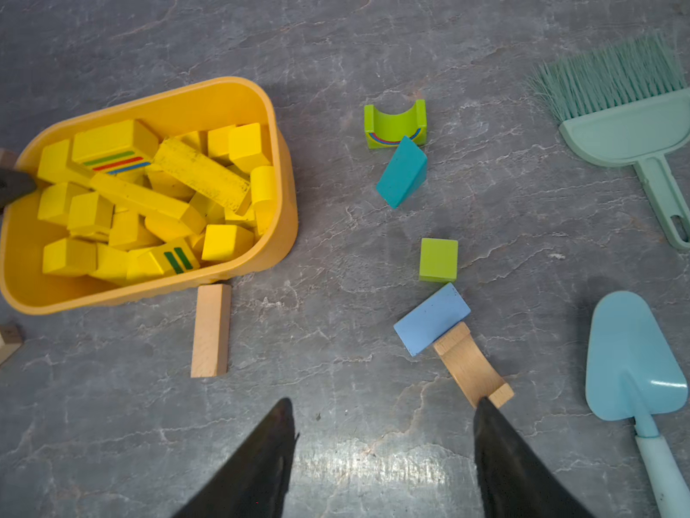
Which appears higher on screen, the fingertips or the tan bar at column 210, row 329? The tan bar at column 210, row 329
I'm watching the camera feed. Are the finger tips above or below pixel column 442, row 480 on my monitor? Above
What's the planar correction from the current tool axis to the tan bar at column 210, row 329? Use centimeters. Left by 15.5 centimeters, then down by 8.6 centimeters
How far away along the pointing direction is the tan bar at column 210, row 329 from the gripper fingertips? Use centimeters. Around 14.0 centimeters
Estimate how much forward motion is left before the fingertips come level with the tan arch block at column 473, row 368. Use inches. Around 4.2 inches
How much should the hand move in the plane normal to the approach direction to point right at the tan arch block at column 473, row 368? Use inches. Right by 2.9 inches, then down by 3.7 inches
